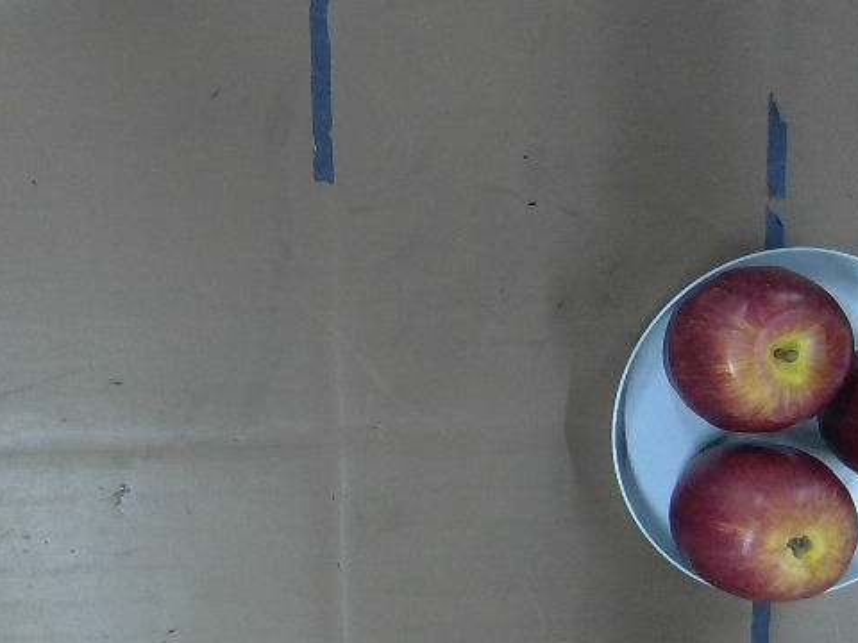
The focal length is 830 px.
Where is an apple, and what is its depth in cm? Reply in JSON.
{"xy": [760, 340], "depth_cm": 37.1}
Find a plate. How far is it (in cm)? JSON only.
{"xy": [656, 433], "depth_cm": 43.9}
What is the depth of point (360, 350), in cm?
44.2
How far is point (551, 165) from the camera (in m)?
0.43
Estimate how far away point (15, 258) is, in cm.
43.7
